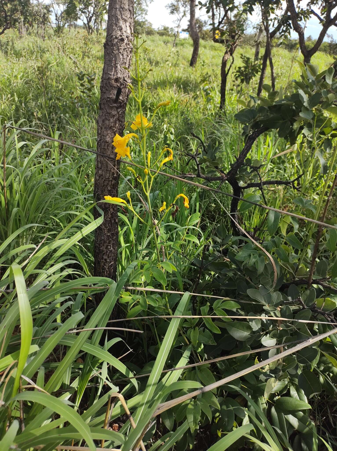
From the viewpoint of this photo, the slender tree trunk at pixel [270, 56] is 15.8 feet away.
